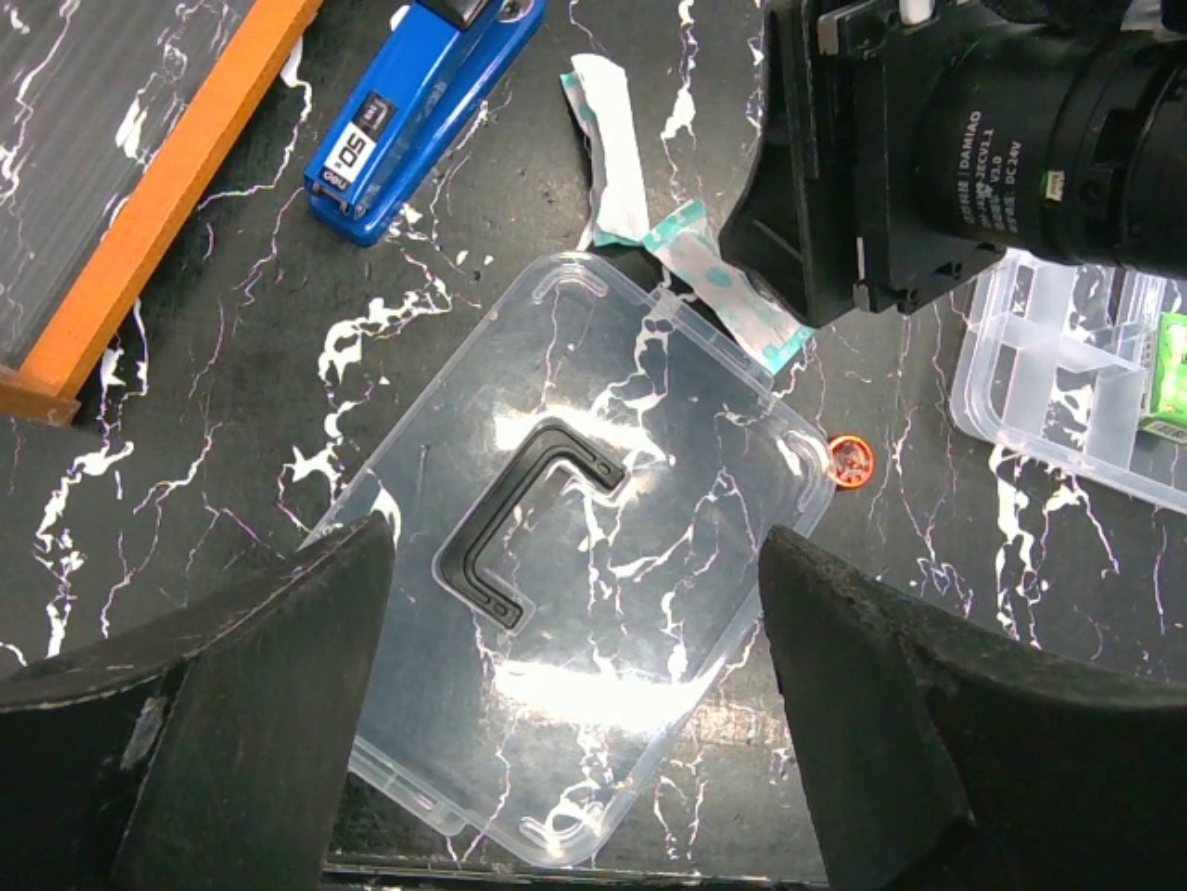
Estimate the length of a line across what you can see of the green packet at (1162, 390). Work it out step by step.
Physical size ~ 6.3 cm
Edge pixels: (1162, 314), (1162, 437)
Apparent size = 437 - 314 = 123 px
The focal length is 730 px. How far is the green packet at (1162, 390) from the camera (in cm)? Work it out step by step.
Depth = focal length * physical size / apparent size = 730 * 6.3 / 123 = 37.4 cm
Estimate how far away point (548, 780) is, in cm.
30.6
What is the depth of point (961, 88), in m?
0.18
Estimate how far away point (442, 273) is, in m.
0.32
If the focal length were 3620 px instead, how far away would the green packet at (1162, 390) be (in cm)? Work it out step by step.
Depth = focal length * physical size / apparent size = 3620 * 6.3 / 123 = 185.4 cm
